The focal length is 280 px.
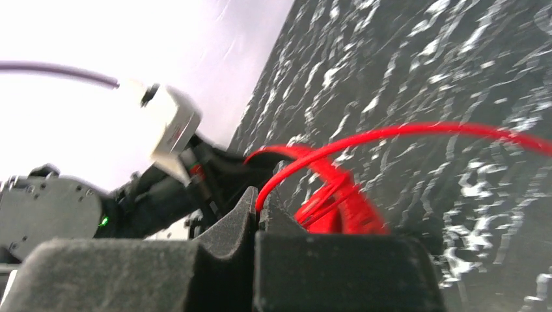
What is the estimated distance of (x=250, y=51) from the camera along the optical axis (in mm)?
765

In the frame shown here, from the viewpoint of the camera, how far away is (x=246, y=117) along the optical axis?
0.772m

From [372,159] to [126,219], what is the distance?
0.331m

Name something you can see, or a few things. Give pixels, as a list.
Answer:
- thin cable [417, 131]

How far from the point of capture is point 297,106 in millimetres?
594

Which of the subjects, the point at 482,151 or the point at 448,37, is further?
the point at 448,37

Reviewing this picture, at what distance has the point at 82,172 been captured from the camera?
28.98 inches

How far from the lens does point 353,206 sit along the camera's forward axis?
0.791ft

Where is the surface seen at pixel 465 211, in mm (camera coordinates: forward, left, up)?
(311, -210, -59)

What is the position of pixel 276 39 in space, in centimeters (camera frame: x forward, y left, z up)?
(72.3, 0.0, 30.6)

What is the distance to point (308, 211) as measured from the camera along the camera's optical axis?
0.247m

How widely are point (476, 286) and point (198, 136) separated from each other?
0.324m

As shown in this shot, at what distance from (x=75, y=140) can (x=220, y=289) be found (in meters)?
0.803

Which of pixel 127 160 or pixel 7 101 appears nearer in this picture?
pixel 7 101

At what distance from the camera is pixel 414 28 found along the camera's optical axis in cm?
40.8

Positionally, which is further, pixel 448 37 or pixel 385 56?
pixel 385 56

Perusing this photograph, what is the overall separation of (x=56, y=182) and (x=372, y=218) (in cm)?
24.1

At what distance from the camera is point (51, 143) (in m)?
0.670
